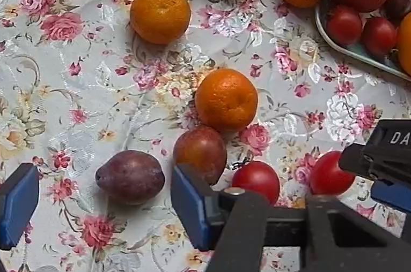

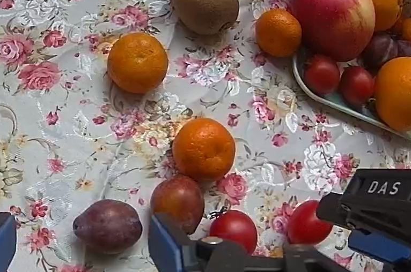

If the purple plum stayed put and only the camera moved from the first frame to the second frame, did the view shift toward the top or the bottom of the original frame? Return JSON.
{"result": "the top"}
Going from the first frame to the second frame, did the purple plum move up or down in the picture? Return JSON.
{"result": "down"}
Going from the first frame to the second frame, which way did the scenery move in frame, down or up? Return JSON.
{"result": "down"}
